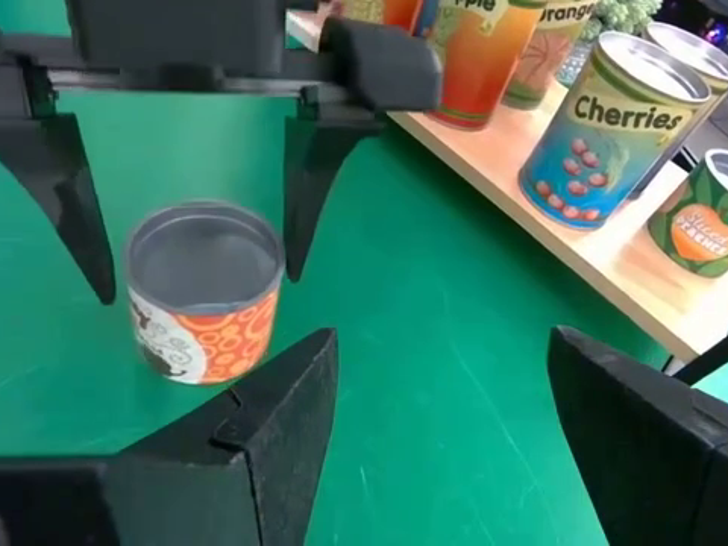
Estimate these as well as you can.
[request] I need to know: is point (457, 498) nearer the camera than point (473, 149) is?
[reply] yes
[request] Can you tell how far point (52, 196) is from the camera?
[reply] From the viewpoint of this photo, point (52, 196) is 0.176 meters away.
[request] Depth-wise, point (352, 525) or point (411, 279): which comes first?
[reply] Between point (352, 525) and point (411, 279), the one more in the foreground is point (352, 525).
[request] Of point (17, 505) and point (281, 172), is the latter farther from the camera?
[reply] yes
